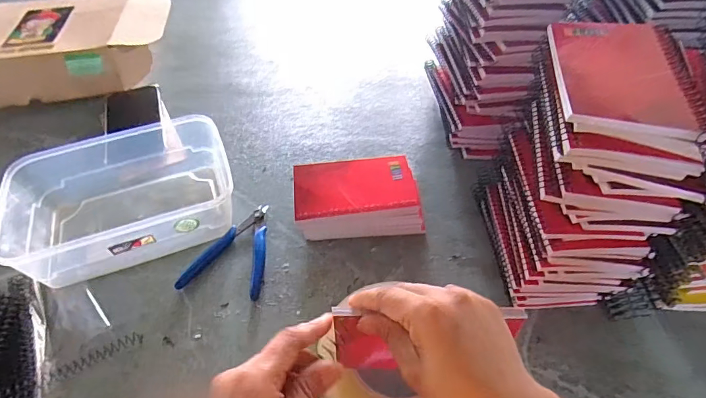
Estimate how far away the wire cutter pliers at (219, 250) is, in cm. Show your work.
Opposite edges: (174, 283), (263, 283)
Real span parallel to the image plane: about 9.8 cm
Span in pixels = 263 - 174 = 89 px
Focal length: about 440 px
Depth = focal length * real span / span in pixels = 440 * 9.8 / 89 = 48.4 cm
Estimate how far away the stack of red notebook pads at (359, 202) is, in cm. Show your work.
Opposite edges: (294, 201), (419, 193)
Real span parallel to the image plane: about 14.2 cm
Span in pixels = sqrt((419 - 294)^2 + (201 - 193)^2) = 125 px
Depth = focal length * real span / span in pixels = 440 * 14.2 / 125 = 50.0 cm
